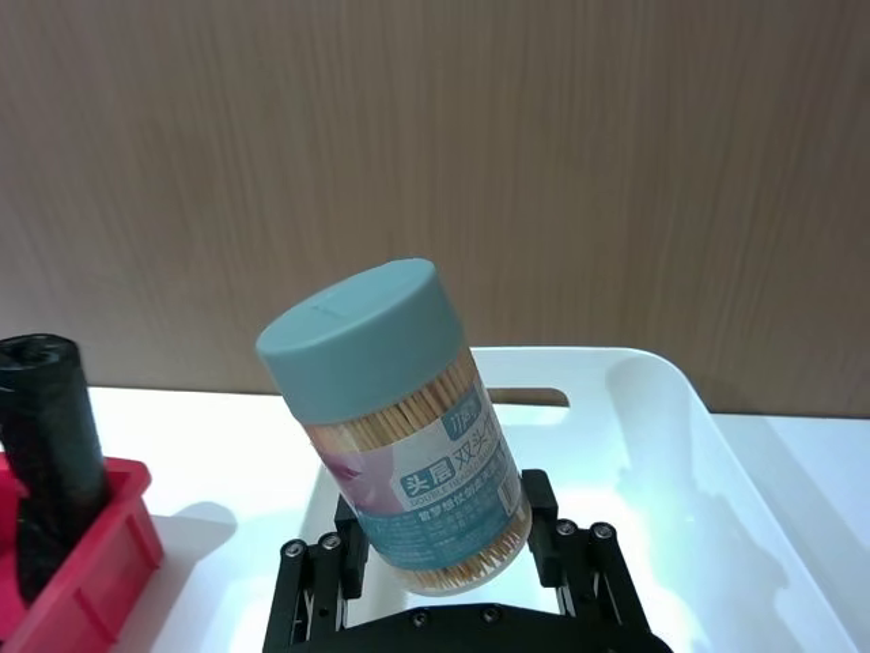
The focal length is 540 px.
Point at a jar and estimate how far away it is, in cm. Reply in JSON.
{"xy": [370, 361], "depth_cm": 10.6}
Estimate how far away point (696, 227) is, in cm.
35.7
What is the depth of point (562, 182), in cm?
35.4
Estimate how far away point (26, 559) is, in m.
0.285
